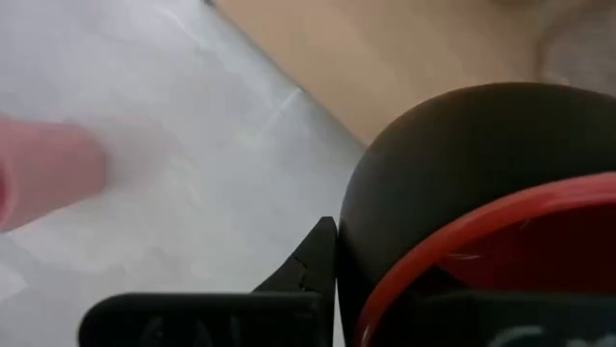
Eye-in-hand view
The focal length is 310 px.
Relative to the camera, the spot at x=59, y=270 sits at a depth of 0.319 meters.
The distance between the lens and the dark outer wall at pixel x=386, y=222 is 0.071 meters.
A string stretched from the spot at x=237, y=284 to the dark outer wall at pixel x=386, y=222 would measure 0.277 meters.
